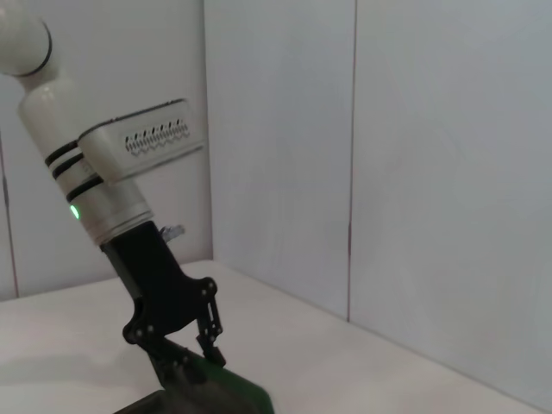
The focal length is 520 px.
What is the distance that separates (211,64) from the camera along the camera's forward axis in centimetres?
101.4

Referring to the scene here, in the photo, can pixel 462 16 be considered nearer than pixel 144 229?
No

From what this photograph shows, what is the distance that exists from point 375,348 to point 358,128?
30.6 centimetres

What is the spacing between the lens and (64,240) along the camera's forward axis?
3.113 ft

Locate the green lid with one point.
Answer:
(234,392)

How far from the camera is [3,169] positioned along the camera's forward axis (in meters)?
0.86

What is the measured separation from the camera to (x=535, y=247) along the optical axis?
21.78 inches

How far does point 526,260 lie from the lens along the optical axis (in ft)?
1.85

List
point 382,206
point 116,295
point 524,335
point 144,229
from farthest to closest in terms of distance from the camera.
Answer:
point 116,295
point 382,206
point 524,335
point 144,229

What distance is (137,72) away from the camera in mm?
964

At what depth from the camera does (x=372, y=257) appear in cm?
74.5

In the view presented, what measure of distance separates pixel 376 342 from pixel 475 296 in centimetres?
17.9

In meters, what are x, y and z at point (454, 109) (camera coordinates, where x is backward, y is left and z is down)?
(-0.605, -0.198, -0.114)

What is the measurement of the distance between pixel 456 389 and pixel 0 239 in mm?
742

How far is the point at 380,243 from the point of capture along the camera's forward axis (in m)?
0.73

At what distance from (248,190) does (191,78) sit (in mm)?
257

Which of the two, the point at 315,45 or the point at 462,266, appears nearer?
the point at 462,266

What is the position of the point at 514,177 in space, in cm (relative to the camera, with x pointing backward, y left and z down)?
(-56.0, -24.8, -3.3)
